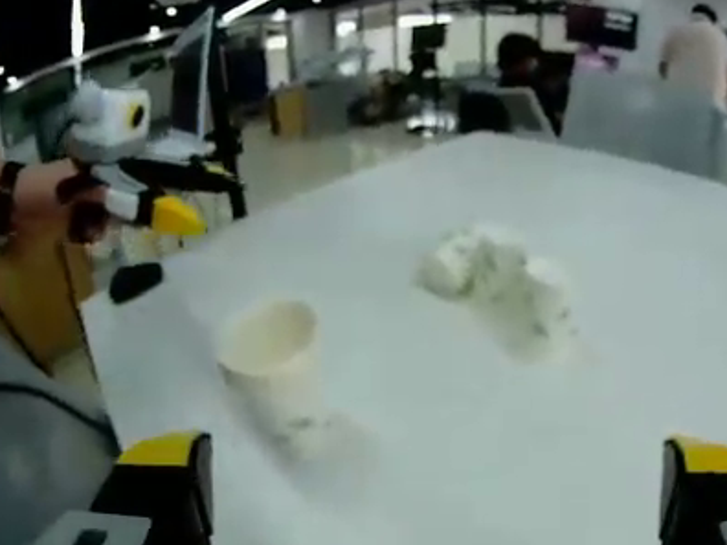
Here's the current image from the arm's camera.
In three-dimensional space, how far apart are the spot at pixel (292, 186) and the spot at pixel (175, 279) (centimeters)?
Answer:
about 313.5 cm
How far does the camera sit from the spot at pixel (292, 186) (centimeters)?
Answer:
about 355.1 cm
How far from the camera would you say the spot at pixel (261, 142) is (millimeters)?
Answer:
about 5403 mm
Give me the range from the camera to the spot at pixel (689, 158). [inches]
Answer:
about 29.0 in
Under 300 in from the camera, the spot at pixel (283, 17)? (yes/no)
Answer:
yes
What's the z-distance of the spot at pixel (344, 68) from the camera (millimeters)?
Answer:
about 5192 mm
